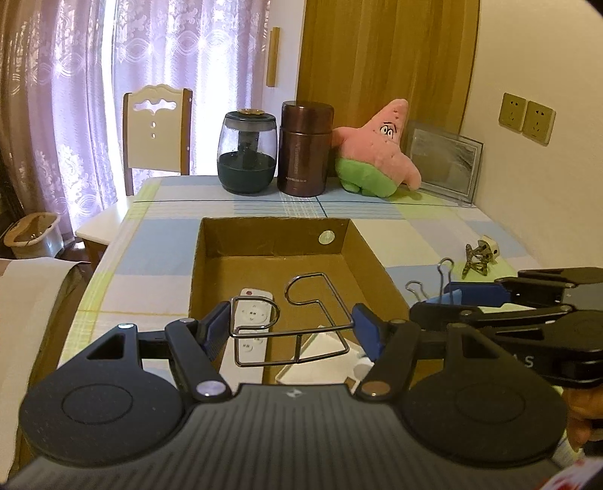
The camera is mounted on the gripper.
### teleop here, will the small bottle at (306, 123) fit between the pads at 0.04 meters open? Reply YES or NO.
NO

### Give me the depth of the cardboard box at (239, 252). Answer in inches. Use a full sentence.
The distance from the camera to the cardboard box at (239, 252) is 15.5 inches.

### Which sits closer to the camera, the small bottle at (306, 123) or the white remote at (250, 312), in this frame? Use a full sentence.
Between the white remote at (250, 312) and the small bottle at (306, 123), the nearer to the camera turns out to be the white remote.

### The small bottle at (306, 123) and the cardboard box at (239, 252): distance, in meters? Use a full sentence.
The cardboard box at (239, 252) lies at a distance from the small bottle at (306, 123) of about 0.293 meters.

